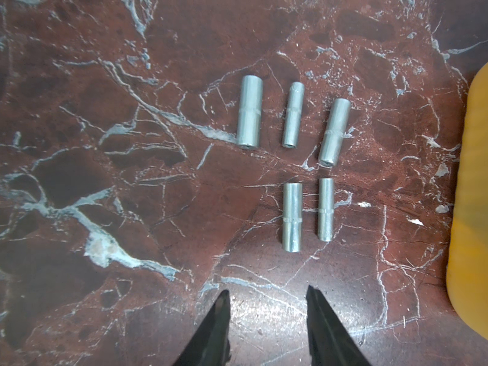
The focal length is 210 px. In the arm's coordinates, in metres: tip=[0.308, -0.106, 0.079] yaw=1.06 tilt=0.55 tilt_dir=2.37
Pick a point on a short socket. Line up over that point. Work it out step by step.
Short socket: pixel (250, 97)
Spot straight below the gripper: (256, 256)
Error right in the picture ≈ -0.006 m
Error up in the picture ≈ 0.111 m
Picture right, in the arm's axes = (cos(yaw), sin(yaw)) = (cos(1.06), sin(1.06)) = (0.489, 0.872)
Picture up, in the arm's axes = (-sin(yaw), cos(yaw)) = (-0.872, 0.489)
Move = error right · picture right + error up · picture up = -0.006 · (0.489, 0.872) + 0.111 · (-0.872, 0.489) = (-0.100, 0.049) m
New position = tip + move = (0.308, -0.106) + (-0.100, 0.049) = (0.208, -0.057) m
Length of the move = √((-0.100)² + 0.049²) = 0.111 m
Lined up already (within 0.02 m)? 0.111 ≥ 0.02, so no
